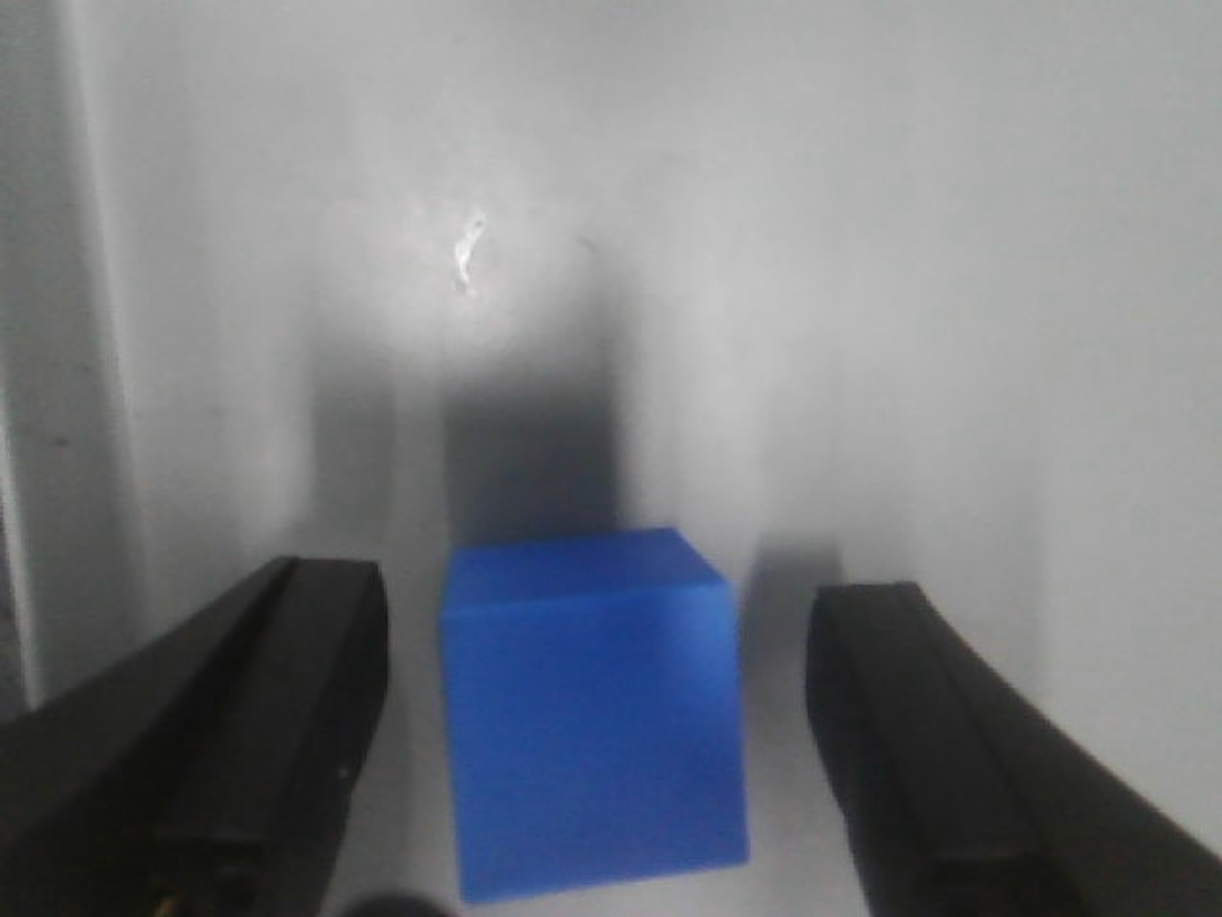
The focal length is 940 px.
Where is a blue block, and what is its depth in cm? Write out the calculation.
Position in the image: (592, 648)
Opposite edges: (581, 540), (609, 880)
Apparent size = √((609 − 581)² + (880 − 540)²) = 341 px
Physical size ≈ 4.3 cm
Depth = focal length × physical size ÷ apparent size = 940 × 4.3 ÷ 341 = 11.9 cm
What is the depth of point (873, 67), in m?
0.137
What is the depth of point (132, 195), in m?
0.130
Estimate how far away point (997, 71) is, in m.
0.140
